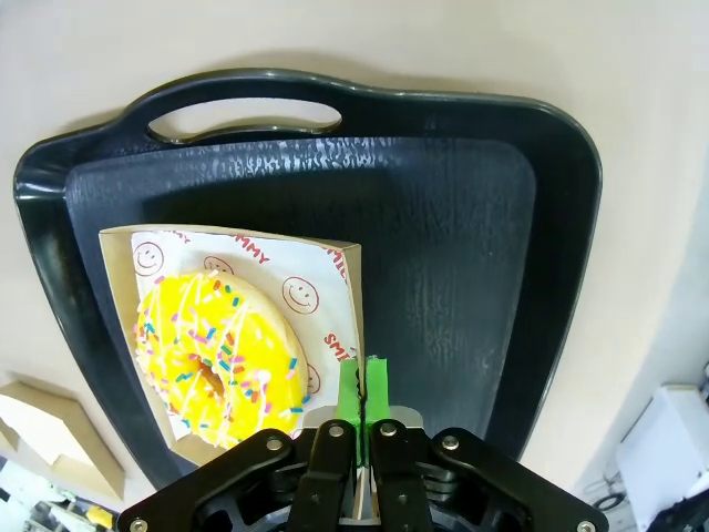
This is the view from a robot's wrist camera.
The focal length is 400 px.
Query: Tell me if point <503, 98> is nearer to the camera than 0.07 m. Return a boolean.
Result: false
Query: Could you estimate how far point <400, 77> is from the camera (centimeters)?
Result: 14.8 cm
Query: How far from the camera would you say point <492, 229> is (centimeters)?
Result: 17.1 cm
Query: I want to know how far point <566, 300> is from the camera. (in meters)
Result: 0.159 m
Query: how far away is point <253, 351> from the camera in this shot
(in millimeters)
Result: 153 mm
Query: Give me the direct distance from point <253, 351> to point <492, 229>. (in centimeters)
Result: 11.4 cm
